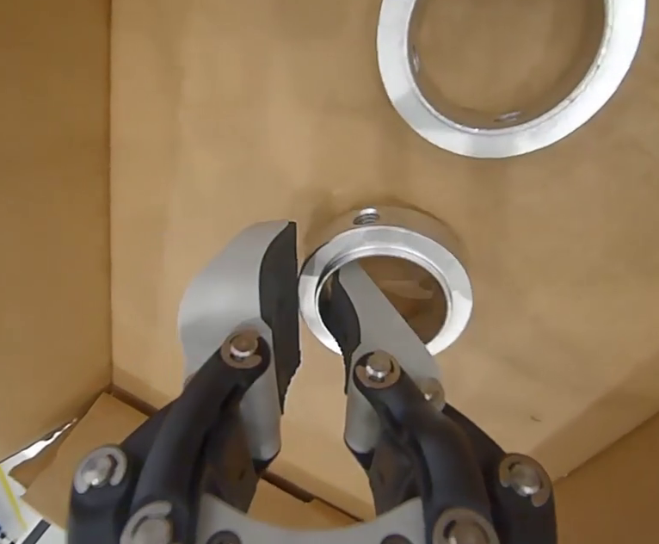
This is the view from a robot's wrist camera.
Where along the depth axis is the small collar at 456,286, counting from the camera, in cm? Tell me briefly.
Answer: The camera sees the small collar at 456,286 at a depth of 11.3 centimeters.
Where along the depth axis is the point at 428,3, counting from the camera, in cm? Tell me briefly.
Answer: The camera sees the point at 428,3 at a depth of 9.0 centimeters.
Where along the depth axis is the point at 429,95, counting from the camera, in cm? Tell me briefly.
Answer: The camera sees the point at 429,95 at a depth of 9.5 centimeters.
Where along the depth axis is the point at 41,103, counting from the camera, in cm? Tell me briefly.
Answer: The camera sees the point at 41,103 at a depth of 11.1 centimeters.
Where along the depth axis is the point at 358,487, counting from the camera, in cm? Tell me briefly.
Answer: The camera sees the point at 358,487 at a depth of 19.7 centimeters.
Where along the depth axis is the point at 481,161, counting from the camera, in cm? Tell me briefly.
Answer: The camera sees the point at 481,161 at a depth of 10.4 centimeters.
